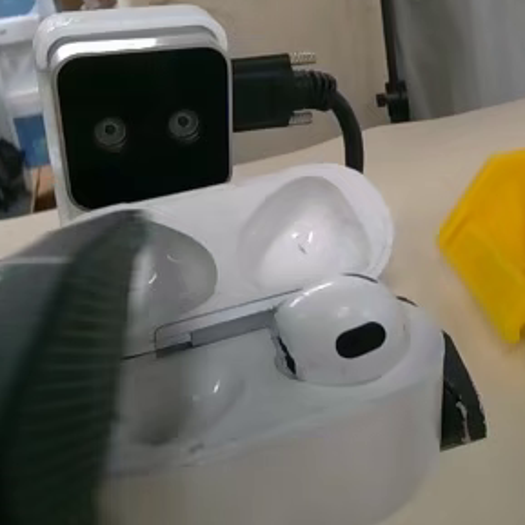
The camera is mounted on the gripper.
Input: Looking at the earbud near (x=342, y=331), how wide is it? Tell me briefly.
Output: From the image, the width of the earbud near (x=342, y=331) is estimated at 1.8 centimetres.
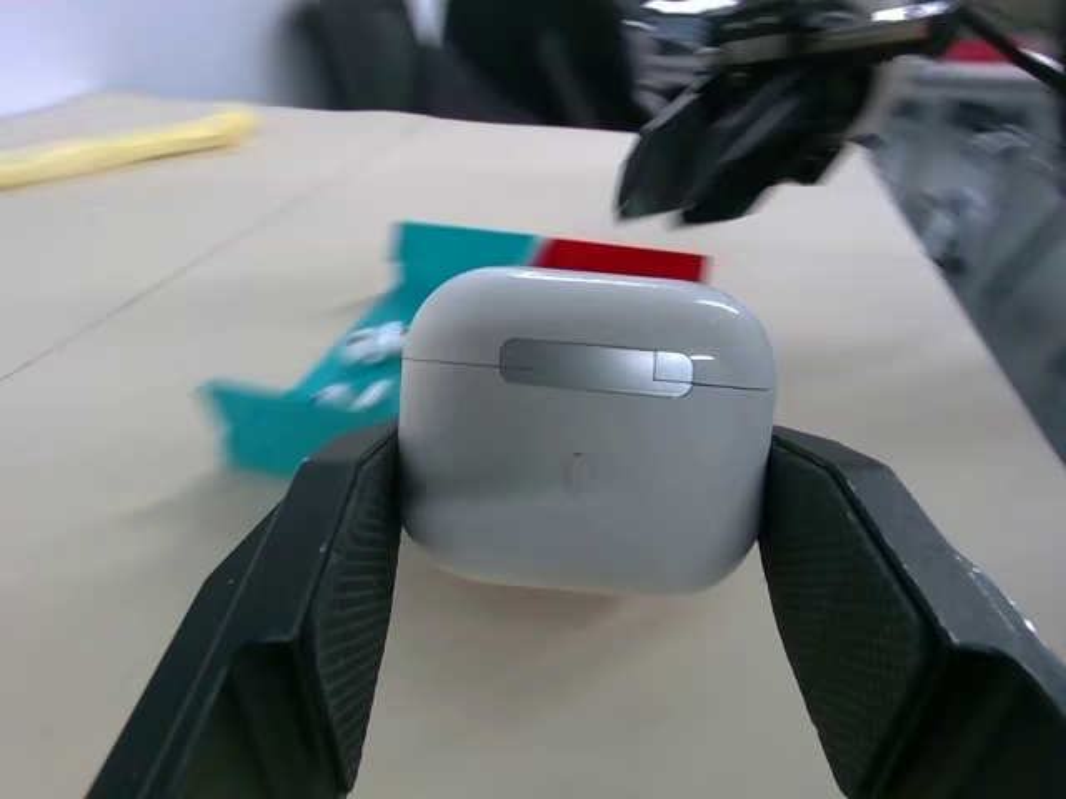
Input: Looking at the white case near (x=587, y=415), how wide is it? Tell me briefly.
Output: From the image, the width of the white case near (x=587, y=415) is estimated at 5.2 centimetres.
